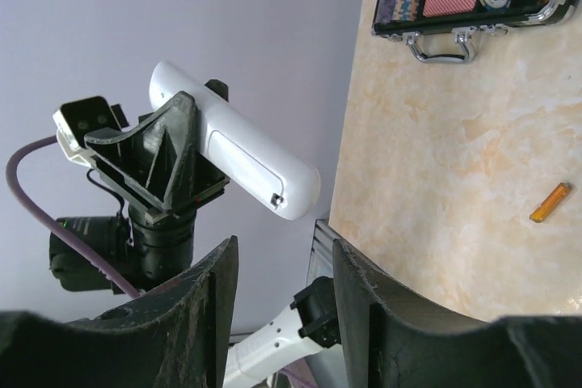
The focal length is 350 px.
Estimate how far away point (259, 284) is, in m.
0.81
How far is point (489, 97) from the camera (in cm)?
39.3
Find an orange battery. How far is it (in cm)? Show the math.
Location: (562, 190)
Opposite edges: (534, 221), (569, 183)
Size in the image = sqrt((569 - 534)**2 + (221 - 183)**2) = 52 px
Actual size ~ 4.5 cm
Depth = focal length * actual size / size in the image = 350 * 4.5 / 52 = 30.3 cm
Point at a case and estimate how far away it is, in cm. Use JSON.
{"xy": [409, 19], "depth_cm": 46.5}
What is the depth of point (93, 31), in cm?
56.6
